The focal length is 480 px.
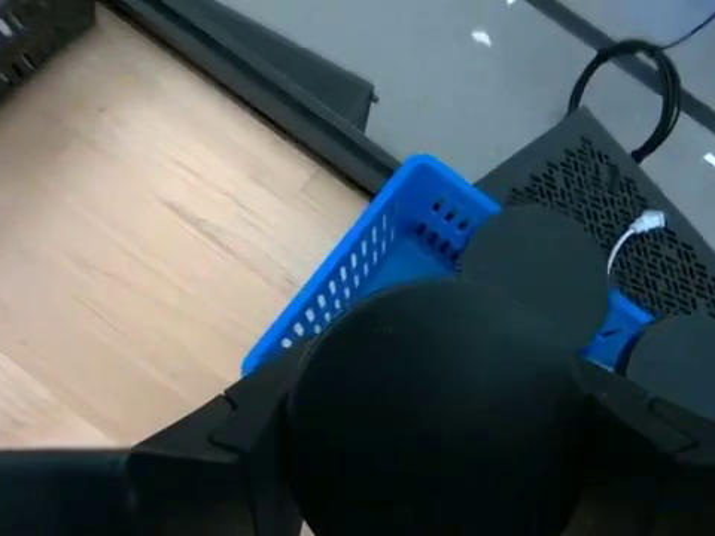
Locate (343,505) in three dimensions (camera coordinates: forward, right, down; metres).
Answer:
(0.068, -0.002, 0.034)

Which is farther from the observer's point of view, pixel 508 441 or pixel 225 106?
pixel 225 106

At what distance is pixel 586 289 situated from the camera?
0.138 m

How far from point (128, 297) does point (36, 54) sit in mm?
128

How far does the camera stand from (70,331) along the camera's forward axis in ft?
0.715

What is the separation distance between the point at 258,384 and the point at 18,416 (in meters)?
0.185

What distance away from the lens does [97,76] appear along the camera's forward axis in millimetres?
249

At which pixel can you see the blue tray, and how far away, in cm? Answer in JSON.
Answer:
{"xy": [385, 261], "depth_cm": 23.3}

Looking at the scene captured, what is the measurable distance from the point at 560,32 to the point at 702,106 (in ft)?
1.419

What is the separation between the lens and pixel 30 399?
20.9 cm

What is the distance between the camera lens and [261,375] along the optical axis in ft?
0.273

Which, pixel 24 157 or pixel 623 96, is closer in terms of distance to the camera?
pixel 24 157

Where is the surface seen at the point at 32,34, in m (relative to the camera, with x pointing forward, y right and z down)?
(0.229, -0.152, -0.109)

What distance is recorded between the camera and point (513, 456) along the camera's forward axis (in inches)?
2.71

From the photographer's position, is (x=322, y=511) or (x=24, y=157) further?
(x=24, y=157)

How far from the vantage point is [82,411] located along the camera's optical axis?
0.689 feet

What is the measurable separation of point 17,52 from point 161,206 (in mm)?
95

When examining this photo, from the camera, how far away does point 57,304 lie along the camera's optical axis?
220mm
